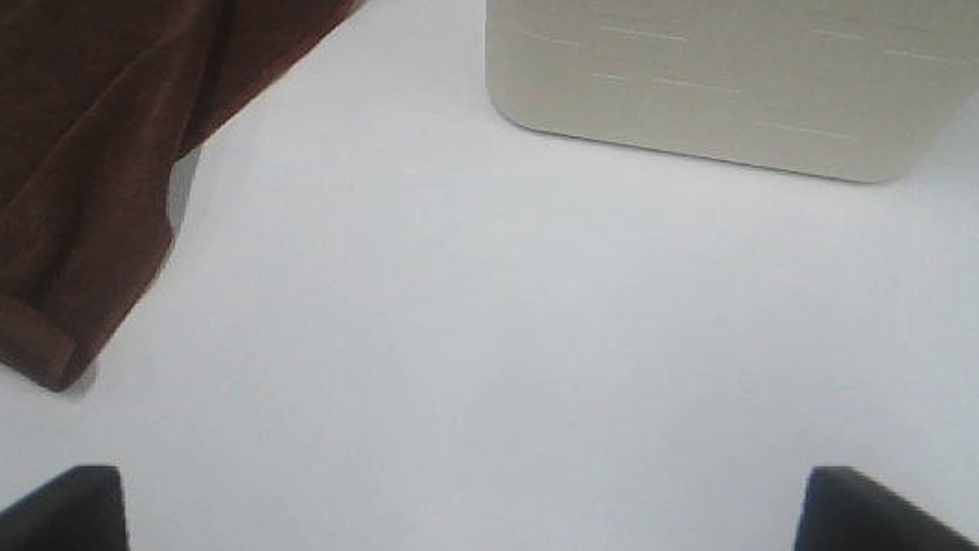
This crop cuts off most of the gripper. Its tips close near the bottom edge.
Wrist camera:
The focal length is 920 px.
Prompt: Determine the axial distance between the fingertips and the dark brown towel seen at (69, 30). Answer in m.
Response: 0.387

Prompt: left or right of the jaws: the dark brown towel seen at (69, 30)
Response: left

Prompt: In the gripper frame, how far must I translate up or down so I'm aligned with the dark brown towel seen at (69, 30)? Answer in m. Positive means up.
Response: +0.029

